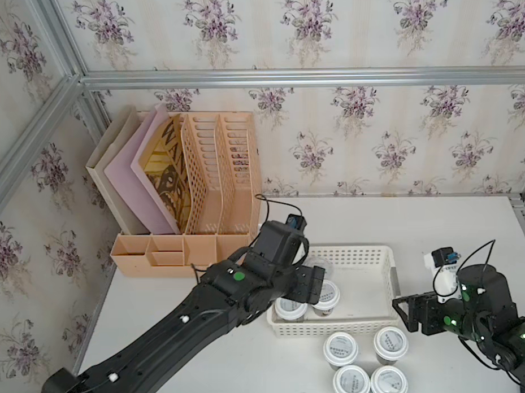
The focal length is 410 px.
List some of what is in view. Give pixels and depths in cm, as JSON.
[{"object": "yellow black patterned book", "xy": [174, 193], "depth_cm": 103.3}, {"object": "pink folder", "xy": [140, 196], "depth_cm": 93.5}, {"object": "beige folder", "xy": [124, 214], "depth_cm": 96.3}]
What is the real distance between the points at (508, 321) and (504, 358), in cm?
6.8
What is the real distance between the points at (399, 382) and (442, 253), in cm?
28.4
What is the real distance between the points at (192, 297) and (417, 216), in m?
0.79
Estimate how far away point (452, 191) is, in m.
1.27
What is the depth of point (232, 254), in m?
0.62
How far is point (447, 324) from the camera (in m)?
0.69
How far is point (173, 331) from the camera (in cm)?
47.8
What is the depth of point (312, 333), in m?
0.92
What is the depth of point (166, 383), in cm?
47.9
